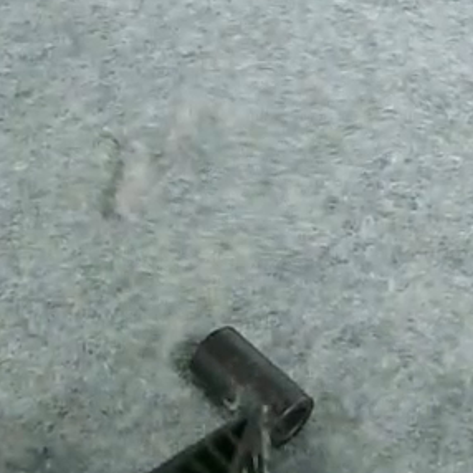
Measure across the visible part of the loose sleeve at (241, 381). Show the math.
Physical size ≈ 3.7 cm
Edge pixels: (199, 344), (299, 431)
Apparent size = √((299 − 199)² + (431 − 344)²) = 133 px
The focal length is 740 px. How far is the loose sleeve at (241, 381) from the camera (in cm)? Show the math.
Depth = focal length × physical size ÷ apparent size = 740 × 3.7 ÷ 133 = 20.6 cm
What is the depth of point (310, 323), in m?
0.231
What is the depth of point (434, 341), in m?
0.227
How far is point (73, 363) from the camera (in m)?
0.221
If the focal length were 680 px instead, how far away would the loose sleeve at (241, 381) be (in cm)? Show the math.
Depth = focal length × physical size ÷ apparent size = 680 × 3.7 ÷ 133 = 18.9 cm
